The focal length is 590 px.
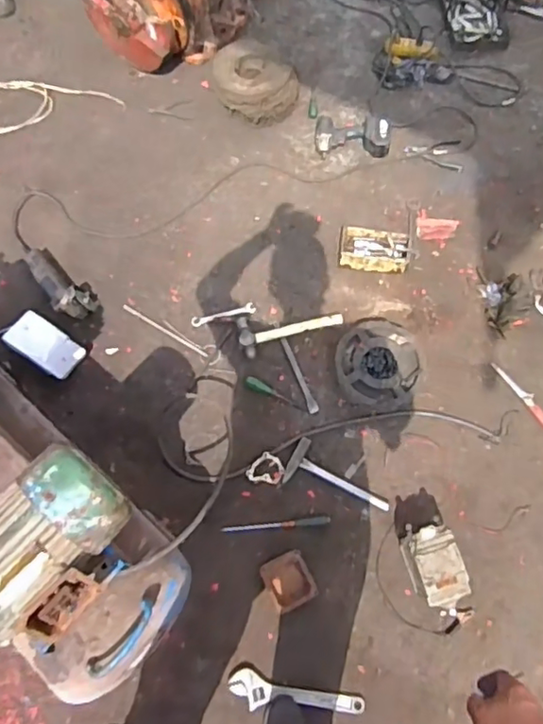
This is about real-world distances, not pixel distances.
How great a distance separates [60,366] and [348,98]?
1294 millimetres

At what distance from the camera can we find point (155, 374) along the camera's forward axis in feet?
5.322

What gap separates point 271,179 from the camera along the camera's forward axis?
1.832 metres

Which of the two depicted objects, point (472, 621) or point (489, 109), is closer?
point (472, 621)

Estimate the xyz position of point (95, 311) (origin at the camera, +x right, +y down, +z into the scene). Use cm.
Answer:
(-49.5, -14.7, 168.0)

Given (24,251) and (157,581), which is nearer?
(157,581)

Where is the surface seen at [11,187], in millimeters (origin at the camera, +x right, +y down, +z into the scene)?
(-805, -544, 1820)

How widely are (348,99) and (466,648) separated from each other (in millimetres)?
1674

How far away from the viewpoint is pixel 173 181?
1853 millimetres

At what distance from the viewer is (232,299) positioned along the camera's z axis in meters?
1.682

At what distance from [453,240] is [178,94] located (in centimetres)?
104.3

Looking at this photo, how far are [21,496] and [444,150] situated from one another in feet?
5.262

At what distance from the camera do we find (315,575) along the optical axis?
1.452 m

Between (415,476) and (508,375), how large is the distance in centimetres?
38.6

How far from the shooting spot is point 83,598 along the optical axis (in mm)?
963

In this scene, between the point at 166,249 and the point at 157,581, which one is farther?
the point at 166,249

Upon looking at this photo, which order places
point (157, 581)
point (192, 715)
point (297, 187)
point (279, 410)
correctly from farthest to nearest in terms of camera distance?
point (297, 187) > point (279, 410) > point (192, 715) > point (157, 581)

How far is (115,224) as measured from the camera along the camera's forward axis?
5.851ft

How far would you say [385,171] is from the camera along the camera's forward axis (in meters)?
1.854

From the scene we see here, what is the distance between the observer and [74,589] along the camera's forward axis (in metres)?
0.926

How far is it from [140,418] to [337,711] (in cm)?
81.8

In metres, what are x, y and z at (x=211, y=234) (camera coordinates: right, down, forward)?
(-0.184, -0.390, 1.770)

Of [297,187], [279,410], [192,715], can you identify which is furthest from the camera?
[297,187]
